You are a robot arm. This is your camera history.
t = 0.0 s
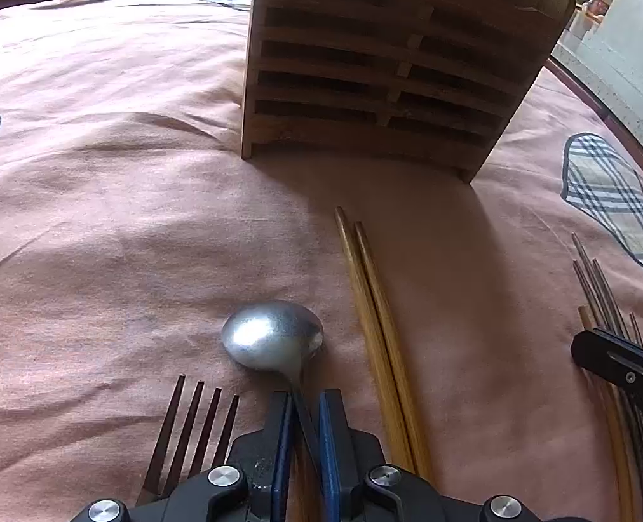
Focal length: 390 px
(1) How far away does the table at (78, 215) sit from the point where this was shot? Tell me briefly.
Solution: It's 14.4 centimeters away.
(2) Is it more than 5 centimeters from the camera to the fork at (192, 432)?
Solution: yes
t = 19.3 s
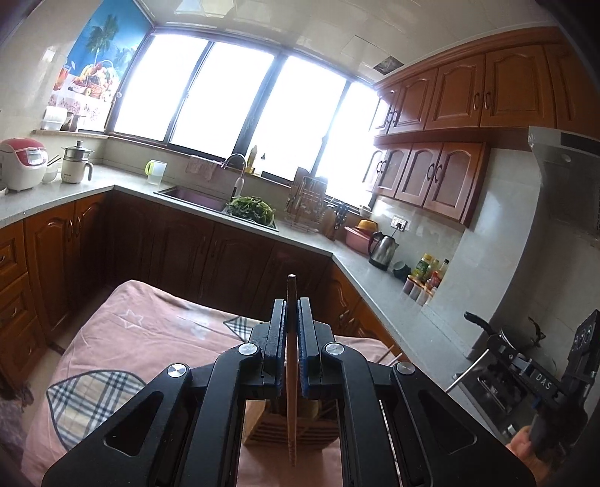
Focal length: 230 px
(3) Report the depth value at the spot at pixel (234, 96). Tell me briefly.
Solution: 166.1 centimeters from the camera.
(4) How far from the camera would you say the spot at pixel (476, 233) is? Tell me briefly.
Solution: I'd estimate 76.4 centimeters.
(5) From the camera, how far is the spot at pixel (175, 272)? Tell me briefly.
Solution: That's 130.5 centimeters.
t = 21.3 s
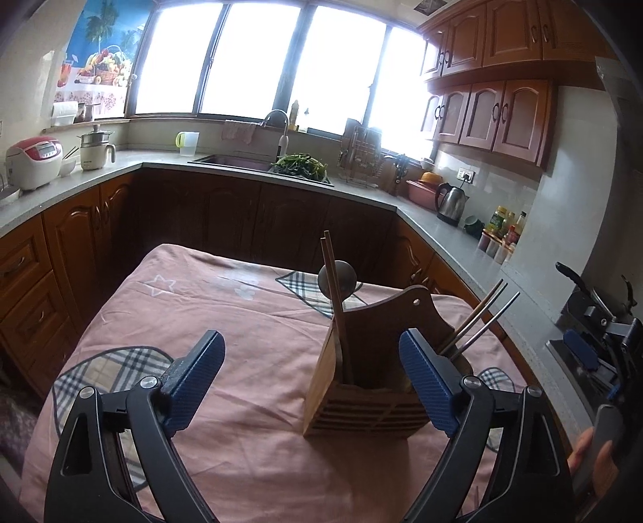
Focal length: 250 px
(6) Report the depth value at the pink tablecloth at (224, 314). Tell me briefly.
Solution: Looks like 37.3 centimeters.
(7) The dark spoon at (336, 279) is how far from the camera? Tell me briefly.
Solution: That's 21.1 centimeters.
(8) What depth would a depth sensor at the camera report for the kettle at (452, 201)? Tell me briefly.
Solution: Estimated at 124.7 centimeters.
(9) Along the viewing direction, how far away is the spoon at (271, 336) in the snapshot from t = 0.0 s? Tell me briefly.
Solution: It's roughly 12.5 centimeters from the lens.
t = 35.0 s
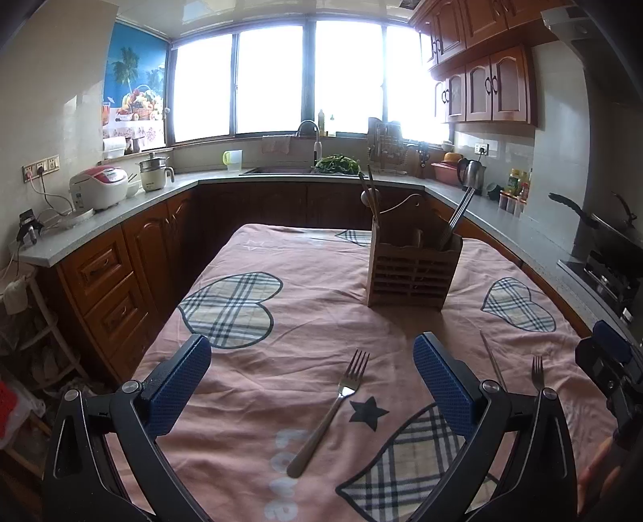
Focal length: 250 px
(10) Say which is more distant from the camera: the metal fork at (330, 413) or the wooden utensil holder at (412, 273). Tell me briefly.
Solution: The wooden utensil holder, by depth.
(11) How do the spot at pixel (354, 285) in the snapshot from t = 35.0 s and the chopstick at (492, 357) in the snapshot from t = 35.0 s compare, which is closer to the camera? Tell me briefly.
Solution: The chopstick at (492, 357) in the snapshot from t = 35.0 s, I think.
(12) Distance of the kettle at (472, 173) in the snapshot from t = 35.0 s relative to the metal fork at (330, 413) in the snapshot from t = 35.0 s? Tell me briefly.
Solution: Roughly 163.5 centimeters in a straight line.
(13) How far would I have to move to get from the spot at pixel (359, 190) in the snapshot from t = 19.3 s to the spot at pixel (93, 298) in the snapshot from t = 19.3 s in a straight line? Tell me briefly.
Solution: Looks like 232.0 centimeters.
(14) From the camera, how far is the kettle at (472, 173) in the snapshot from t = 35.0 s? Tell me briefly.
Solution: The kettle at (472, 173) in the snapshot from t = 35.0 s sits about 126.6 centimeters away.
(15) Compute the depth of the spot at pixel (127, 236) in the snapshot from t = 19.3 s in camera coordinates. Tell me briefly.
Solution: 117.2 centimeters or so.
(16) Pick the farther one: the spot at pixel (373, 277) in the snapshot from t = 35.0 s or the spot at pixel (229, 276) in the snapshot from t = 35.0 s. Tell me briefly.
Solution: The spot at pixel (229, 276) in the snapshot from t = 35.0 s is farther.
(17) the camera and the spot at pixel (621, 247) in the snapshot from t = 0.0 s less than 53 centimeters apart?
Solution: yes
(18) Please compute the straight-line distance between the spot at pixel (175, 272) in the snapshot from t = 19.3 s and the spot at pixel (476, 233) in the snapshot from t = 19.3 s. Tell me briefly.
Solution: 162.7 centimeters
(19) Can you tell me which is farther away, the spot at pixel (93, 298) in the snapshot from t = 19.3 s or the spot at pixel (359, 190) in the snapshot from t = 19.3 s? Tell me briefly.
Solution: The spot at pixel (359, 190) in the snapshot from t = 19.3 s is further away.
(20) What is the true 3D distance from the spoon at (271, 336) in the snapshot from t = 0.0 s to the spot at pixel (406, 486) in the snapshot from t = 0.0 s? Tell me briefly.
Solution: I'd say 6.8 centimeters.
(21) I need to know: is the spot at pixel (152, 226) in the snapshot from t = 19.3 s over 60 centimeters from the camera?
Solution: yes
